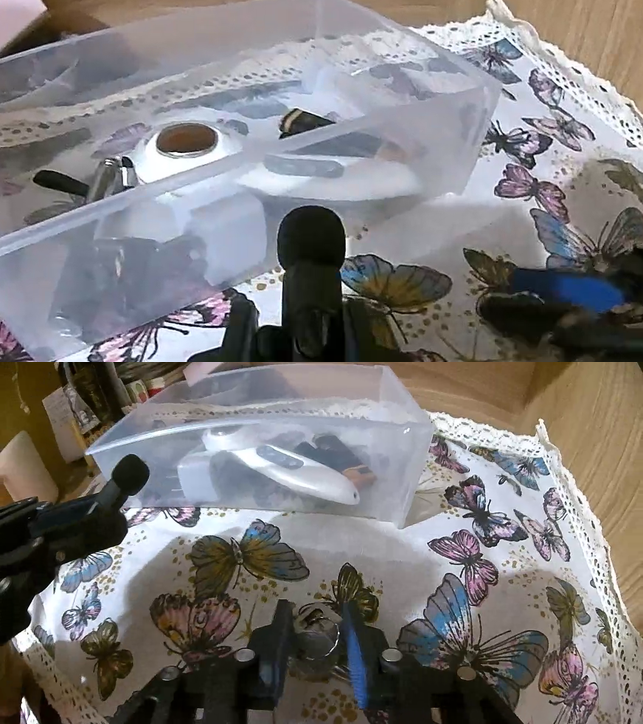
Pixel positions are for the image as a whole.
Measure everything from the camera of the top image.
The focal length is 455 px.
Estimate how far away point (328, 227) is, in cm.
12.5
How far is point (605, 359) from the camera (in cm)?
12.3
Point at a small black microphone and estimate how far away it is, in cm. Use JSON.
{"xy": [312, 270], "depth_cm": 11.9}
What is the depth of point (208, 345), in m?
0.18
